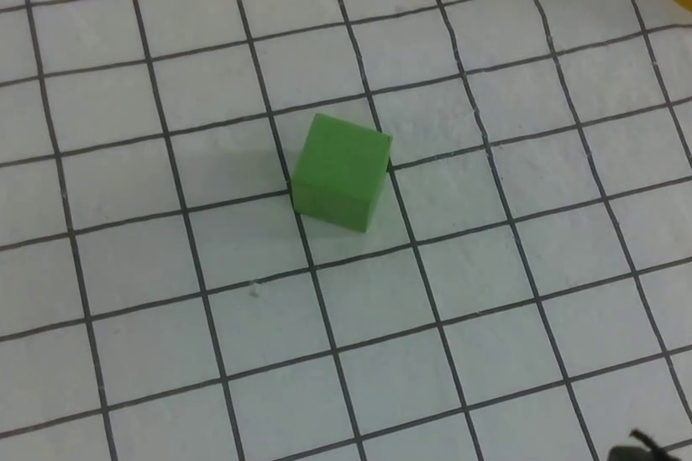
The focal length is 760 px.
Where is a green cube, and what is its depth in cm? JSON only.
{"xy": [340, 175], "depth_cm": 32.4}
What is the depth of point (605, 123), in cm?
38.6
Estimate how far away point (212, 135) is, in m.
0.360
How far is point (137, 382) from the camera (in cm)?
32.3
